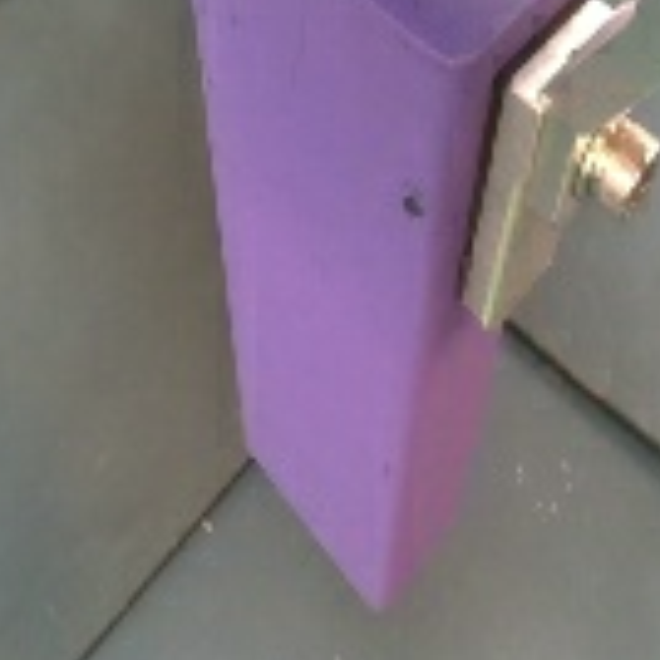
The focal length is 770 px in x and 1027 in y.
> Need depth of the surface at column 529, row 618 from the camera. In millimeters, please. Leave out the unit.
378
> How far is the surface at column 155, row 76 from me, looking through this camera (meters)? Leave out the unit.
0.376
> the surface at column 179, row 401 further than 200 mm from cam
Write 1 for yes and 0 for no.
1
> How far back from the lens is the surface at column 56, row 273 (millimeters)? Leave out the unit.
354
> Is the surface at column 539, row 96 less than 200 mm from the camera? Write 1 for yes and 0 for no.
1
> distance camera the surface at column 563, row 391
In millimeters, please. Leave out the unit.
432
